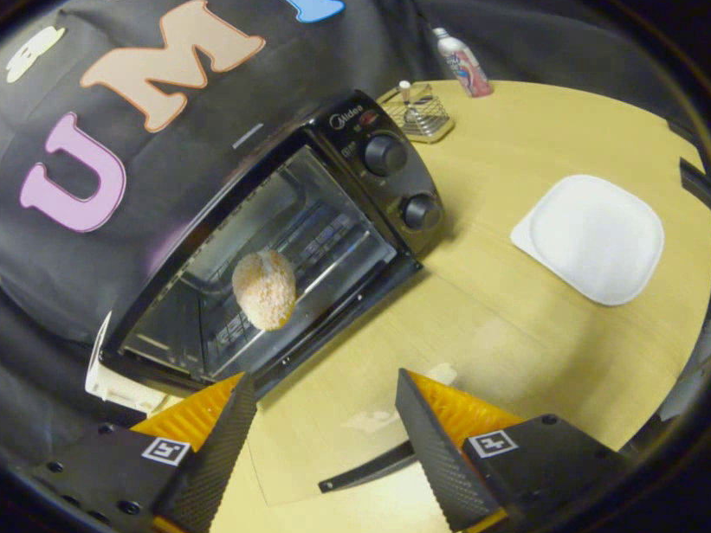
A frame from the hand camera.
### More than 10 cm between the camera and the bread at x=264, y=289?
Yes.

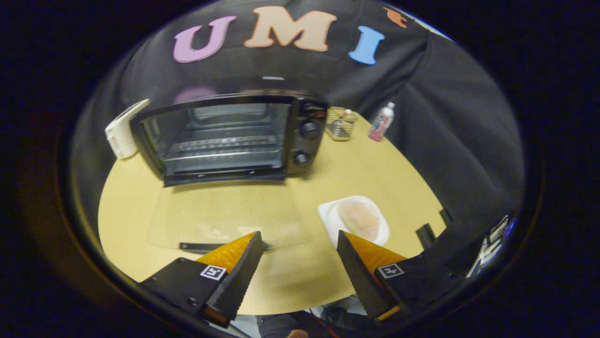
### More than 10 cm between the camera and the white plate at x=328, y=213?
Yes.

